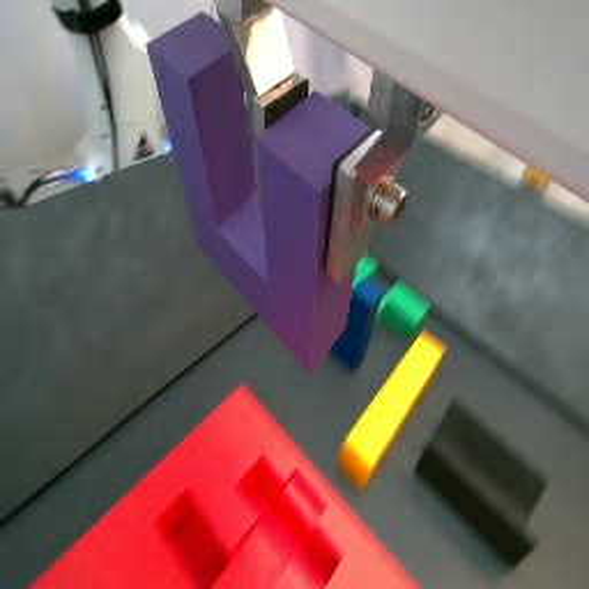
the yellow bar at <378, 429> length estimate ... 203 mm
the blue block at <350, 348> depth estimate ... 497 mm
distance from camera to the yellow bar at <378, 429> ... 419 mm
distance the green block at <403, 309> to the blue block at <350, 348> ... 120 mm
